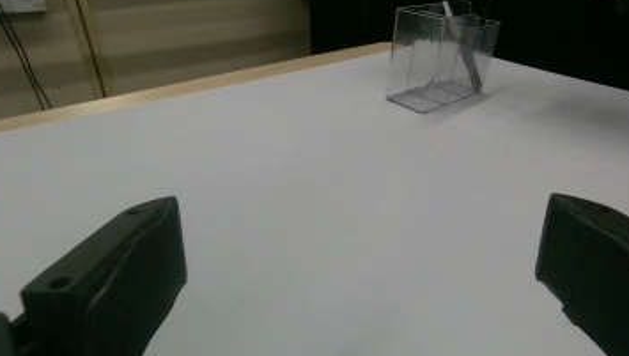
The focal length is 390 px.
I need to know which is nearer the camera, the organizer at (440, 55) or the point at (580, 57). organizer at (440, 55)
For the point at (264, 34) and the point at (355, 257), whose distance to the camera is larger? point at (264, 34)
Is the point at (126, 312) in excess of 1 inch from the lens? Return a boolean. True
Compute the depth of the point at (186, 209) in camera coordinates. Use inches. 10.6
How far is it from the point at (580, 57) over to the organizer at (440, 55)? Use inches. 22.2
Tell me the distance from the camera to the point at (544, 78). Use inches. 21.4
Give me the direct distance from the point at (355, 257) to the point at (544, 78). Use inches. 18.6
